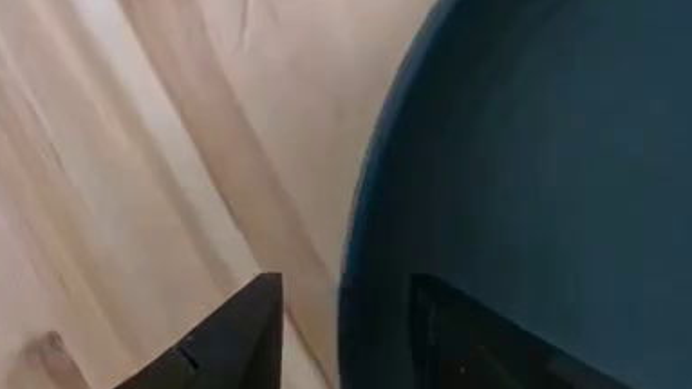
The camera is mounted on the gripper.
What depth does the camera see the surface at 559,87 at? [millimetres] Reply in plain English.
The surface at 559,87 appears at a camera distance of 135 mm.
What's the as-the-crow-flies distance from the surface at 47,123 to the surface at 176,80? [millimetres] Reply in plain English.
A string stretched from the surface at 47,123 to the surface at 176,80 would measure 30 mm.
Is the gap between the camera and the surface at 351,35 smaller than 200 mm? Return a boolean.
True
Estimate the camera's range to the surface at 568,234. [millimetres] Reply in plain English.
The range from the camera to the surface at 568,234 is 140 mm.
Find the distance between the surface at 176,80 and the camera. [millimetres] Reply in plain English.
The estimated depth of the surface at 176,80 from the camera is 130 mm.
